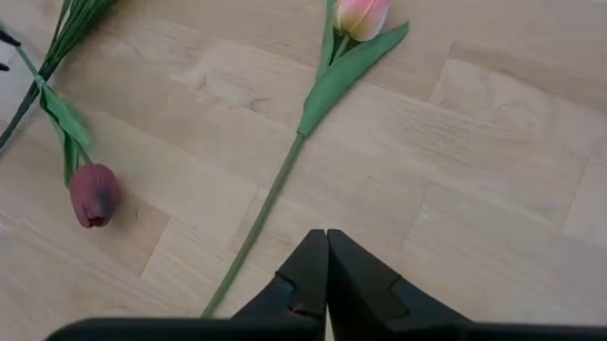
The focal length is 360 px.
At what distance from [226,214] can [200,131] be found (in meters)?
0.068

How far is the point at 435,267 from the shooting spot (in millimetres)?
204

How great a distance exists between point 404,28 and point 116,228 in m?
0.251

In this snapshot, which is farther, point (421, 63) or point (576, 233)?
point (421, 63)

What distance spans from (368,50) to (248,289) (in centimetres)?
17.5

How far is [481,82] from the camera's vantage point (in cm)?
22.7

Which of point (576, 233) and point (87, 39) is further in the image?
point (87, 39)

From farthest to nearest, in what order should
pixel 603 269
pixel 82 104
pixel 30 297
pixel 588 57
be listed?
pixel 82 104, pixel 30 297, pixel 588 57, pixel 603 269

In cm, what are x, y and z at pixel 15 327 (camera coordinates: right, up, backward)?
(-21.8, -11.9, -25.9)

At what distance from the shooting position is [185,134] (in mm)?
270

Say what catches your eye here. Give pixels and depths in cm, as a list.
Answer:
- pink tulip (365,4): 22.3 cm

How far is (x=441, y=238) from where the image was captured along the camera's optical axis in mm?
208

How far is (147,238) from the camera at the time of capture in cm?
25.3

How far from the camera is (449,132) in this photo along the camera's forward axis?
22.4cm

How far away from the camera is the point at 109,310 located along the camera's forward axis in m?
0.244

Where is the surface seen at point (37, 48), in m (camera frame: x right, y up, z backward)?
(-0.257, 0.118, -0.338)

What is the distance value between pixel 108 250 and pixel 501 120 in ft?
0.921

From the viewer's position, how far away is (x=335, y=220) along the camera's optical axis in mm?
225
